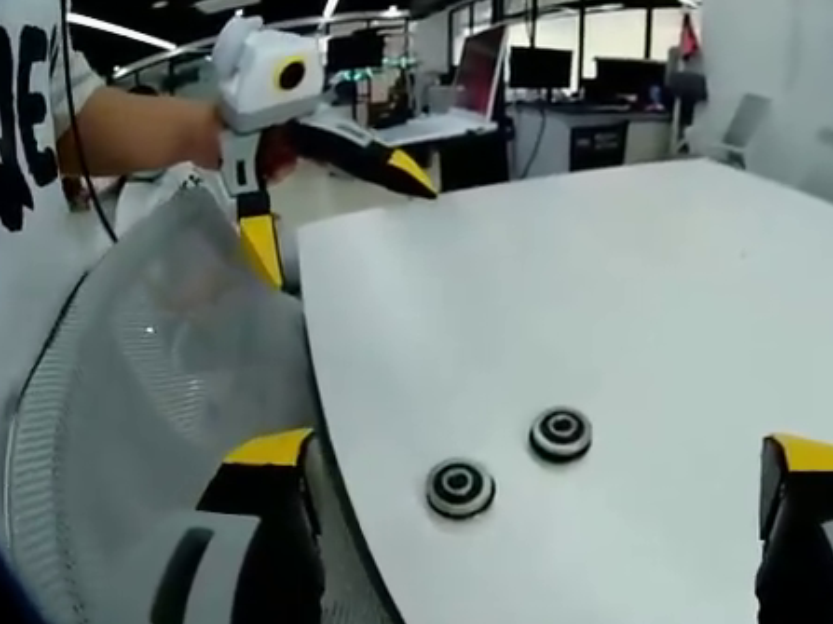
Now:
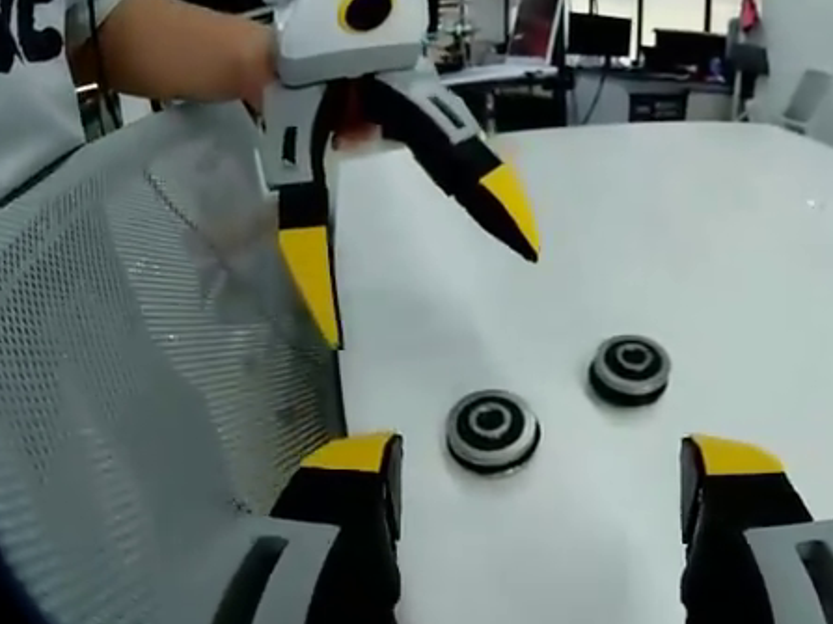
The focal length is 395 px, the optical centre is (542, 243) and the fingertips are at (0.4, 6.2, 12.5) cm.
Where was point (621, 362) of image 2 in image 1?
[552, 431]
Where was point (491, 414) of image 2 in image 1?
[458, 477]
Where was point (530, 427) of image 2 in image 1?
[487, 485]
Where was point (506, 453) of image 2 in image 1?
[471, 505]
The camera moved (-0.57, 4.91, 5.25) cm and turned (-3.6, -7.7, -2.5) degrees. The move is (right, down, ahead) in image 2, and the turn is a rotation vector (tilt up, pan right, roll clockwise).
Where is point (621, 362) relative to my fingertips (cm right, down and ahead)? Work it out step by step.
In image 1: (552, 431)
Lens distortion: too large to triangulate
Estimated depth: about 19.5 cm
Right of the camera: about 4.1 cm
Down from the camera: about 6.1 cm
From the fingertips = (right, down, depth) - fingertips = (4.1, 6.1, 19.5) - (0.4, 6.2, 12.5) = (3.7, -0.1, 7.0) cm
Is that point where the fingertips would close? no
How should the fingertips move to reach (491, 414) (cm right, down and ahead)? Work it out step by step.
In image 1: (458, 477)
Lens distortion: too large to triangulate
Estimated depth: about 16.8 cm
Right of the camera: about -2.3 cm
Down from the camera: about 7.8 cm
From the fingertips = (right, down, depth) - fingertips = (-2.3, 7.8, 16.8) - (0.4, 6.2, 12.5) = (-2.7, 1.6, 4.3) cm
Is that point where the fingertips would close? no
